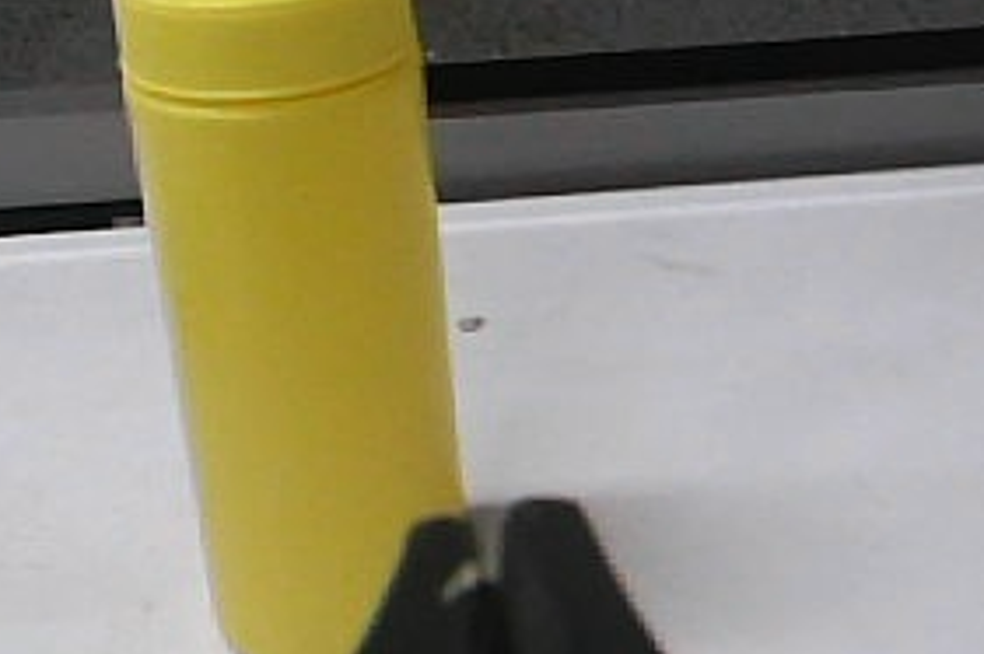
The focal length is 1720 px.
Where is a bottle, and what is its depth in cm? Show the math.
Location: (274, 78)
Edges: (154, 244), (434, 197)
Size in the image = sqrt((434 - 154)**2 + (244 - 197)**2) = 284 px
Actual size ~ 5.9 cm
Distance from the camera = focal length * actual size / size in the image = 1720 * 5.9 / 284 = 35.7 cm
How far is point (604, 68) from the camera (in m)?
0.628
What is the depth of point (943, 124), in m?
0.620
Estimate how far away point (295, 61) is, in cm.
33.4
